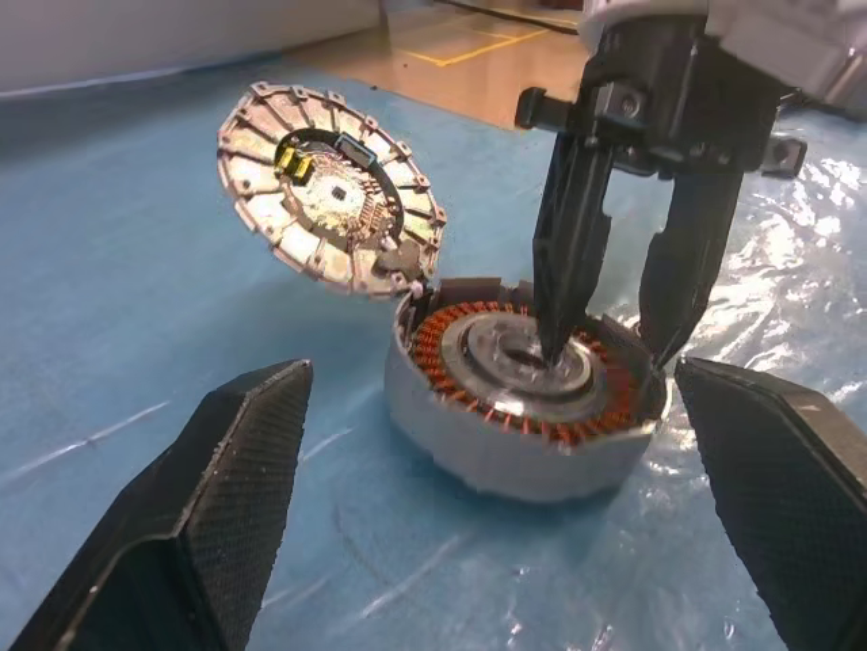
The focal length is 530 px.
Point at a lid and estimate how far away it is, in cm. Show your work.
Location: (335, 193)
Opposite edges: (229, 115), (435, 270)
Apparent size = sqrt((435 - 229)**2 + (270 - 115)**2) = 258 px
Physical size ~ 9.4 cm
Distance = focal length * physical size / apparent size = 530 * 9.4 / 258 = 19.3 cm
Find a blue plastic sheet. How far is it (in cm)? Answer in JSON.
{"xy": [140, 297], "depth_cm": 24.9}
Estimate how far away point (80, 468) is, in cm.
17.9
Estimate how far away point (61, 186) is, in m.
0.349
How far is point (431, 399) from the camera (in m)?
0.162
